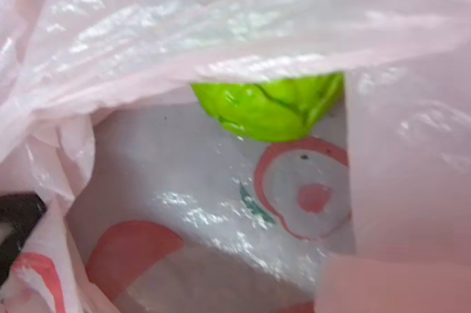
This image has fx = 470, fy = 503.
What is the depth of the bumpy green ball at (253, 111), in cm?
19.0
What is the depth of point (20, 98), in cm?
12.6
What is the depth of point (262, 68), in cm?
10.7
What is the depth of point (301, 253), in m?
0.219
